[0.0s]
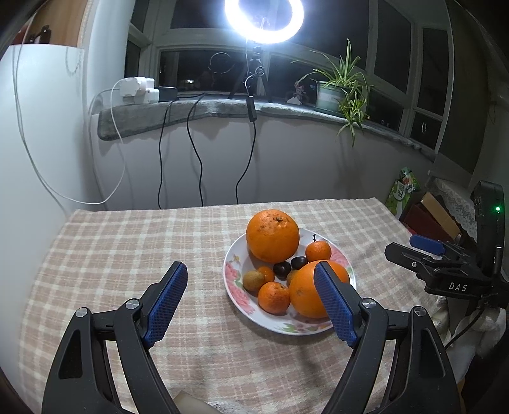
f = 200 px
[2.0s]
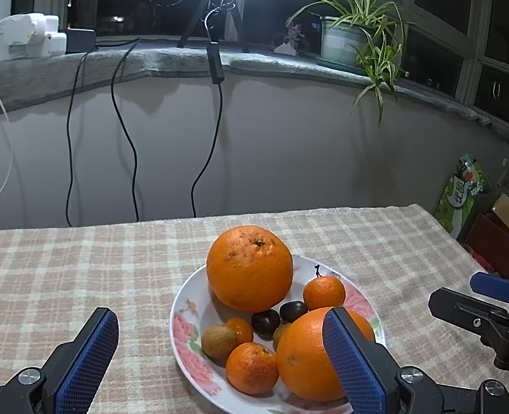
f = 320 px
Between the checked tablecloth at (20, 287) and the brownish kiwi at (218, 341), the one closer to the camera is the brownish kiwi.
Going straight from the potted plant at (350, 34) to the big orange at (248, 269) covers 56.6 centimeters.
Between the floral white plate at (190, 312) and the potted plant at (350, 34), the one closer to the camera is the floral white plate.
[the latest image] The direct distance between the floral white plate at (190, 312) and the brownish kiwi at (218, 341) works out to 4.0 centimeters.
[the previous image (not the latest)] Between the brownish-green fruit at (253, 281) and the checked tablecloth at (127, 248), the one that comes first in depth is the brownish-green fruit.
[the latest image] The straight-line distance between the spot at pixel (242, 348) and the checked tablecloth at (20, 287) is 22.9 centimeters.
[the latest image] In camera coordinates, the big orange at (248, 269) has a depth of 23.4 centimeters.
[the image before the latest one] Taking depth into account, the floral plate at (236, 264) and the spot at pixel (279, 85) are 121.6 centimeters apart.
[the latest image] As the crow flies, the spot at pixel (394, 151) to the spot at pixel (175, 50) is 54.2 centimeters.
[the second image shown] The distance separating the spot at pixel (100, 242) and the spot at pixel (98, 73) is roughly 26.6 centimeters.
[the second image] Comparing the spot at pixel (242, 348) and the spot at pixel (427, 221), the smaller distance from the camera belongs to the spot at pixel (242, 348).
